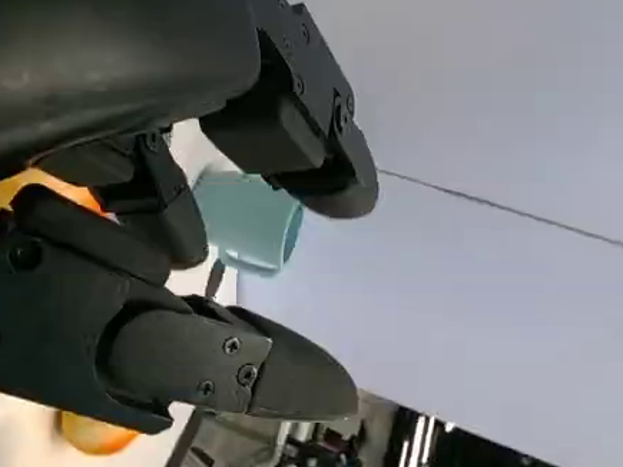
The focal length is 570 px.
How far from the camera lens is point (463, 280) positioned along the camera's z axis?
1.918 ft

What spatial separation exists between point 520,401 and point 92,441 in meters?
0.51

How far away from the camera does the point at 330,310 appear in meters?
0.68

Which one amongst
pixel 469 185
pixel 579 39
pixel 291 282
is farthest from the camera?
pixel 291 282

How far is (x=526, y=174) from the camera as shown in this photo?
1.605 ft

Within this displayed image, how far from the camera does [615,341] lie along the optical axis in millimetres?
575

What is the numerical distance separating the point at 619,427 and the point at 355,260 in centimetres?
35.3

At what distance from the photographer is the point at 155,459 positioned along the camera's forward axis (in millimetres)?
606

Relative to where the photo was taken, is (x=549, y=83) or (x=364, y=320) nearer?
(x=549, y=83)

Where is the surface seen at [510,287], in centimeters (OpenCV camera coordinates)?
(19.5, 5.3, 57.2)

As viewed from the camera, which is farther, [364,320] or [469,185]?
[364,320]

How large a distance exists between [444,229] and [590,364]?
221 mm

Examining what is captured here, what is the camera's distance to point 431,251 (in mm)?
574

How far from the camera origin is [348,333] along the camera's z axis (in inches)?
27.43

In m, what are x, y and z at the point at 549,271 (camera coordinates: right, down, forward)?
(0.222, 0.036, 0.545)

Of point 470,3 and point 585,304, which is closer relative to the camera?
point 470,3

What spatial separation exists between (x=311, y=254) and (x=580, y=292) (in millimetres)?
268

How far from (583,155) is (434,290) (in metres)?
0.21

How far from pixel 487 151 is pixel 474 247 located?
108 millimetres

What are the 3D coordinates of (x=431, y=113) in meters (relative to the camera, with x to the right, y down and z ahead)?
(0.100, -0.100, 0.479)

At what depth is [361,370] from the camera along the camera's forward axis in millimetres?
736

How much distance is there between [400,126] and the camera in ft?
1.63

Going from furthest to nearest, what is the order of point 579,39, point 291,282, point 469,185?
point 291,282
point 469,185
point 579,39
